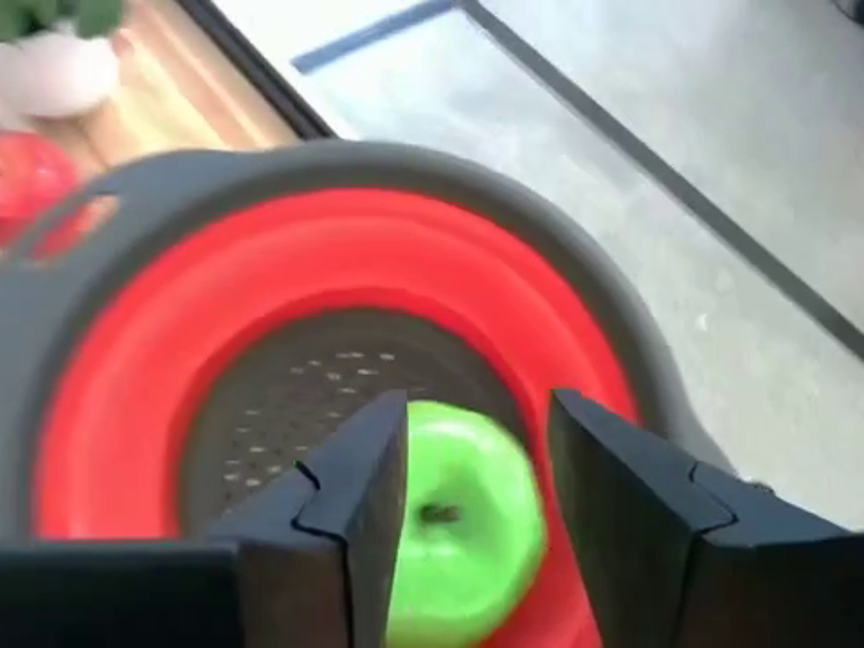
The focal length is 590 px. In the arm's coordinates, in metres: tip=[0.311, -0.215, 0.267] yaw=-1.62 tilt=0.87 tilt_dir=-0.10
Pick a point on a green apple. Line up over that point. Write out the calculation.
Green apple: at (441, 524)
Spot straight below the gripper: (455, 498)
Gap right in the image ≈ -0.004 m
Gap up in the image ≈ -0.007 m
Image right, in the arm's axes = (cos(yaw), sin(yaw)) = (cos(-1.62), sin(-1.62)) = (-0.049, -0.999)
Image up, in the arm's axes = (-sin(yaw), cos(yaw)) = (0.999, -0.049)
Move = gap right × image right + gap up × image up = -0.004 × (-0.049, -0.999) + (-0.007) × (0.999, -0.049) = (-0.007, 0.004) m
Goal = tip + move = (0.311, -0.215) + (-0.007, 0.004) = (0.304, -0.211) m
Length of the move = √((-0.007)² + 0.004²) = 0.008 m
Lined up before the move (within 0.02 m)? 0.008 < 0.02, so yes
